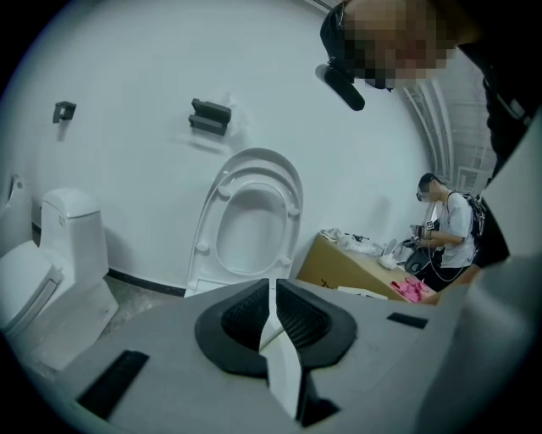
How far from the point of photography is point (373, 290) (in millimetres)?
414

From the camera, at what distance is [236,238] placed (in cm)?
47.8

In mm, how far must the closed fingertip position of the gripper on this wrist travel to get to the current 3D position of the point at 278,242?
391

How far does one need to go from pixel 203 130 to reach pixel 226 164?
11.56 inches

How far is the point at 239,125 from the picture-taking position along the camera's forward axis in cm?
52.9

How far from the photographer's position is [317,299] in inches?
2.71

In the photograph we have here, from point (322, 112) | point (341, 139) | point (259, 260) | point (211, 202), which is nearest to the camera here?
point (211, 202)

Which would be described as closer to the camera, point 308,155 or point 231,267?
point 231,267

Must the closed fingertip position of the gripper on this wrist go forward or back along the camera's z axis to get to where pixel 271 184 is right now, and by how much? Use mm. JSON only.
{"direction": "forward", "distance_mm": 309}

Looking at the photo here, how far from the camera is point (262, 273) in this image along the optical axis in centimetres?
46.6

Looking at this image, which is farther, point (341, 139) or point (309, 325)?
point (341, 139)

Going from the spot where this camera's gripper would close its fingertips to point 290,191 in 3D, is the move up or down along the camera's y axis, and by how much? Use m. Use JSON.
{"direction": "up", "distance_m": 0.139}

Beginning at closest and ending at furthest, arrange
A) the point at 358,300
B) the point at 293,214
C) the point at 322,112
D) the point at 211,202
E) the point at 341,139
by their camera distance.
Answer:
the point at 358,300 < the point at 211,202 < the point at 293,214 < the point at 322,112 < the point at 341,139

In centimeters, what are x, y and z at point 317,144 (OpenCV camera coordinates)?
(26.4, -40.7, 65.8)

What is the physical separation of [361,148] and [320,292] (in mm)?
1046

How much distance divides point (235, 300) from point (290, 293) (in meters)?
0.04

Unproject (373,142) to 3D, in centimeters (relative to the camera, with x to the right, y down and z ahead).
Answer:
(79.0, -56.3, 75.9)

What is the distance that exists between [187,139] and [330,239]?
1.00 meters

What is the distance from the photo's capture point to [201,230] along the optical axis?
38.7 centimetres

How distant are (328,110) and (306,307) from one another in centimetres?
93.2

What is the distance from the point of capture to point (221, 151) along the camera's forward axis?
1.805ft

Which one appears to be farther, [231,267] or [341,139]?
[341,139]

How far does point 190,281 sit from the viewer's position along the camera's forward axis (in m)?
0.39

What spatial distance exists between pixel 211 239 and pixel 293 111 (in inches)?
28.66

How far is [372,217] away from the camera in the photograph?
3.150 ft

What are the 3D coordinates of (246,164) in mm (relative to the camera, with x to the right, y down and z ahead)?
(-91, -192, 455)

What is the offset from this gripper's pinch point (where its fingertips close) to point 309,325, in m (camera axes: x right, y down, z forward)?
(0.016, 0.015, -0.046)
